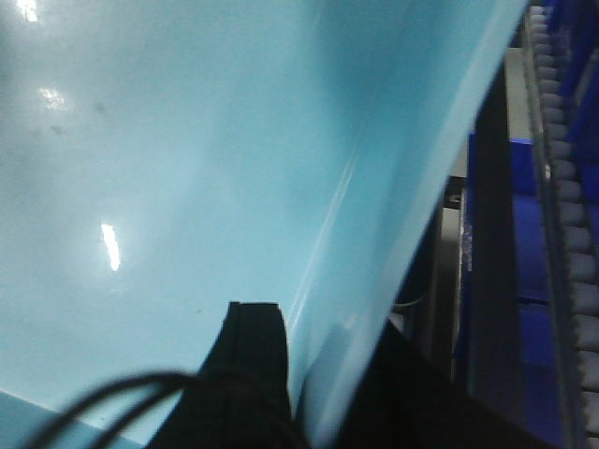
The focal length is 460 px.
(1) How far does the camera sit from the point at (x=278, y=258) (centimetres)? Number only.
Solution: 18.0
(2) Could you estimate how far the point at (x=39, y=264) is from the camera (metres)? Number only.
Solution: 0.180
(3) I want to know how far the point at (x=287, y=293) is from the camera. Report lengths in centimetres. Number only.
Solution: 18.1
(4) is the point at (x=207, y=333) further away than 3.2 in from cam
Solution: yep
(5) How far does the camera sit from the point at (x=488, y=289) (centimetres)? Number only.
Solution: 36.0
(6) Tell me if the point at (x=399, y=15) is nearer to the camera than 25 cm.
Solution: yep
